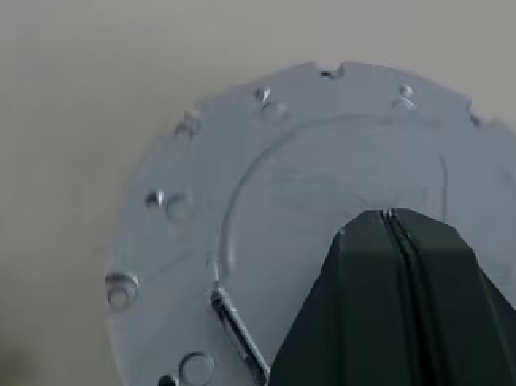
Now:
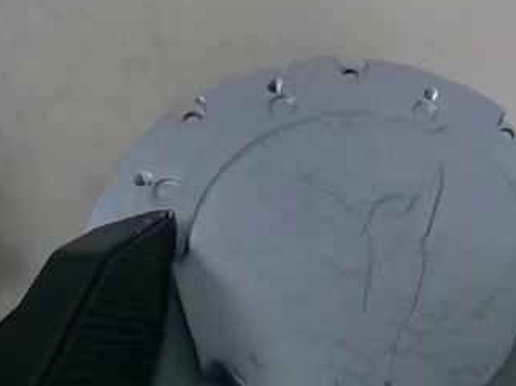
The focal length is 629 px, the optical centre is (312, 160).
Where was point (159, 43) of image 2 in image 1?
[105, 124]
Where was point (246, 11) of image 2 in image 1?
[180, 77]
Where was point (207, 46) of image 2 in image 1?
[152, 117]
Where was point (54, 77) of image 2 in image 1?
[12, 178]
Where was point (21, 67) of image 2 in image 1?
out of view
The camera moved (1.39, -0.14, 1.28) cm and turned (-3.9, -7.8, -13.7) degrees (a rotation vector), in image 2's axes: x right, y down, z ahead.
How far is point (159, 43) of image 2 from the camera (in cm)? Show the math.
Same point in image 1: (105, 124)
Lens distortion: small
Corrected for the turn = (105, 124) rotated by (3.9, 7.8, 13.7) degrees = (213, 46)
Shift in x = 213 - 159 = 54 px
Pixels from centre = 213 - 312 = -99 px
Depth = (focal length * move right - pixels from centre * move ahead) / shift = (629 * 1.39 - (-99) * 1.28) / 54 = (874.31 - (-126.72)) / 54 = 1001.03 / 54 = 18.5 cm
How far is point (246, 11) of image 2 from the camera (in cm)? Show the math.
Same point in image 1: (180, 77)
Lens distortion: small
Corrected for the turn = (180, 77) rotated by (3.9, 7.8, 13.7) degrees = (294, 16)
Shift in x = 294 - 246 = 48 px
Pixels from centre = 294 - 312 = -18 px
Depth = (focal length * move right - pixels from centre * move ahead) / shift = (629 * 1.39 - (-18) * 1.28) / 48 = (874.31 - (-23.04)) / 48 = 897.35 / 48 = 18.7 cm
